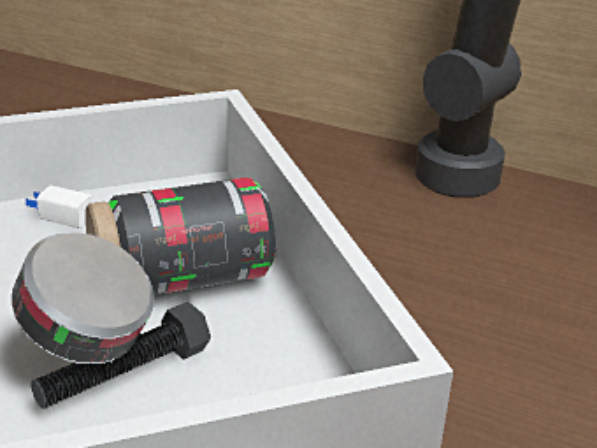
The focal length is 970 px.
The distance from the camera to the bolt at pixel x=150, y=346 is 62.5 cm.
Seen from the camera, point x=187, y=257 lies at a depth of 67.1 cm.
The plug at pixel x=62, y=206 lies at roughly 77.4 cm from the camera.
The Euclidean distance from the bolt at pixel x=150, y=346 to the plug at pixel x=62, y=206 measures 20.0 cm.
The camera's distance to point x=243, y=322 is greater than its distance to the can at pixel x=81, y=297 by 10.6 cm.
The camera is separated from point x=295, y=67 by 96.5 cm.
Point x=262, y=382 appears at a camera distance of 63.1 cm.
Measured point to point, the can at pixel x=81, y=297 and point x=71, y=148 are 26.4 cm apart.
